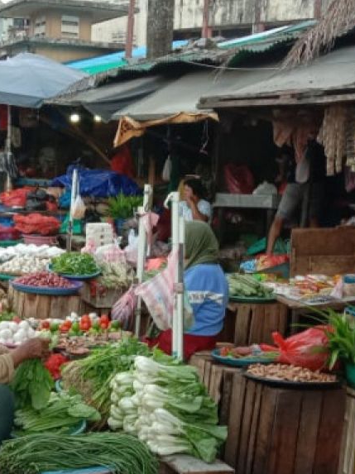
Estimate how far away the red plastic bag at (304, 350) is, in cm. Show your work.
Endpoints: (272, 340), (328, 340)
True size ≈ 35.6 cm
Size in the image = 328 - 272 = 56 px
Focal length ≈ 800 px
Distance = focal length · true size / size in the image = 800 · 35.6 / 56 = 508.6 cm
